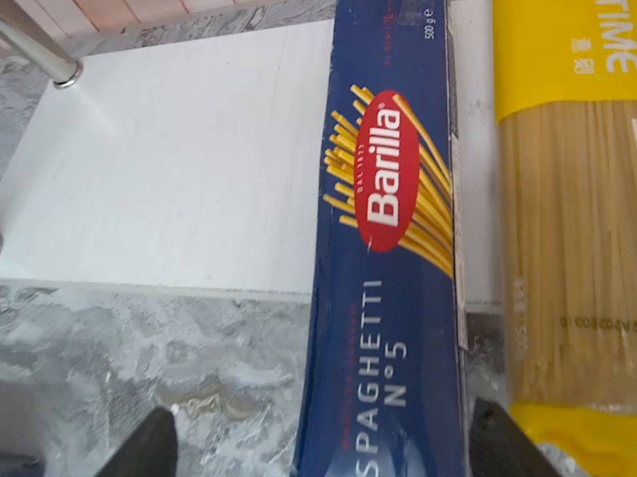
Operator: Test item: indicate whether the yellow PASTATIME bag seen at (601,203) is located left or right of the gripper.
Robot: right
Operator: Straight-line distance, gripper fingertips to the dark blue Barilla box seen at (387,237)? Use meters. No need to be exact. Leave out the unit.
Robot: 0.11
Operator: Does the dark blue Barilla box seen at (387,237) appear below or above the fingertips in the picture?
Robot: above
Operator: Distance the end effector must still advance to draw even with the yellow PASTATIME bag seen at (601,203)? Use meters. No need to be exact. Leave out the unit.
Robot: 0.11
